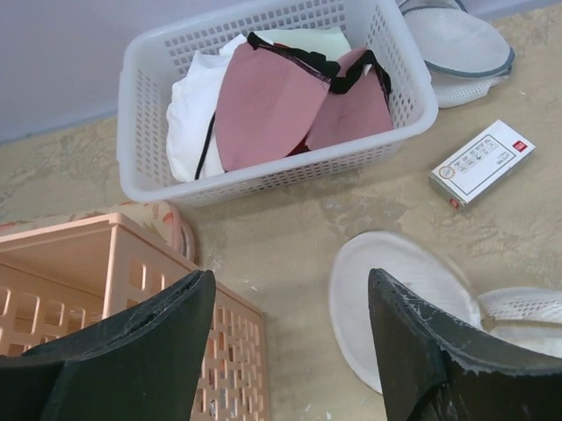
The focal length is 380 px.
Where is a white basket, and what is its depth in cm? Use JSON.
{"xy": [283, 171], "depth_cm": 42.4}
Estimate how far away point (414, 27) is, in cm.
52.0
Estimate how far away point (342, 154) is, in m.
0.38
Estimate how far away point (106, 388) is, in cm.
6.9
